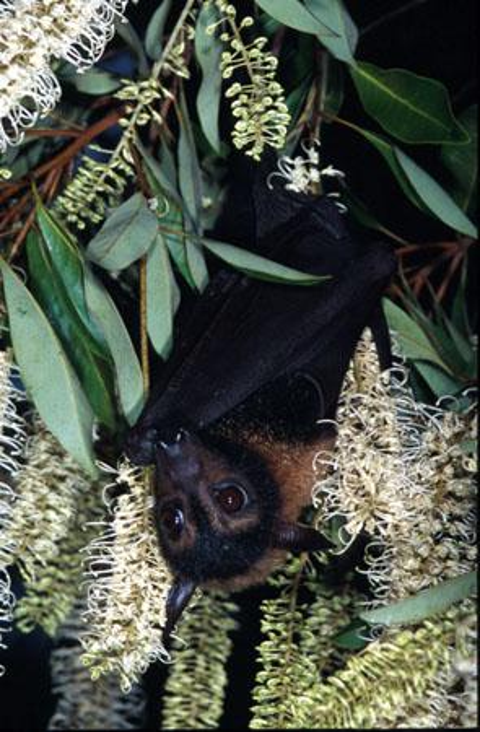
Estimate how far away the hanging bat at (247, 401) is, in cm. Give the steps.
Edges: (353, 229), (166, 632)
Physical size: about 22.7 cm
Apparent size = sqrt((353 - 166)^2 + (632 - 229)^2) = 444 px
Focal length: about 2330 px
Depth = focal length * physical size / apparent size = 2330 * 22.7 / 444 = 119.1 cm
